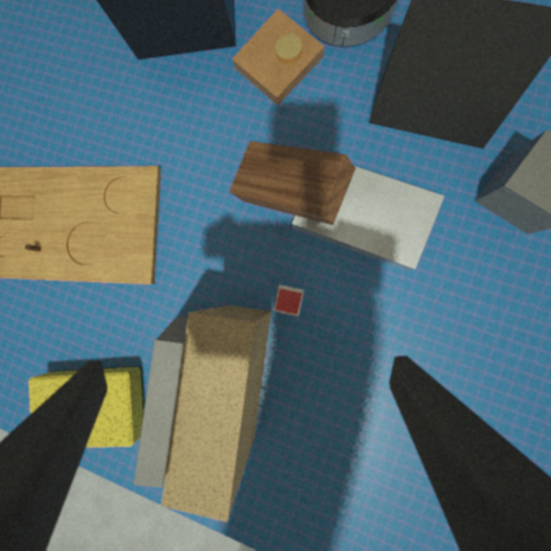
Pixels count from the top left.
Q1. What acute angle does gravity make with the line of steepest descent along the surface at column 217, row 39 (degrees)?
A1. 0°.

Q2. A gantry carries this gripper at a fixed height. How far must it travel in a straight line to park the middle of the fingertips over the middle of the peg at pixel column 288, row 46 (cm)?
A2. 24.2 centimetres.

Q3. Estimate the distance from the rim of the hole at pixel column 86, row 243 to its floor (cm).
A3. 0.4 centimetres.

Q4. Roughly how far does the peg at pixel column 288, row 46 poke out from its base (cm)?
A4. 0.8 centimetres.

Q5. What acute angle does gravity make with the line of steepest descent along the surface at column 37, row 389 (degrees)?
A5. 90°.

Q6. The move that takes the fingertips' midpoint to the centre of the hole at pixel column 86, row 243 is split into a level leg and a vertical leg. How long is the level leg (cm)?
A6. 20.3 centimetres.

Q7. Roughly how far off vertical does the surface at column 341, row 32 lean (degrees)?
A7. 1°.

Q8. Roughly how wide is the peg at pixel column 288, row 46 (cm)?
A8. 2.3 centimetres.

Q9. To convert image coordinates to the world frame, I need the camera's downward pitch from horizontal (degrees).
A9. 86°.

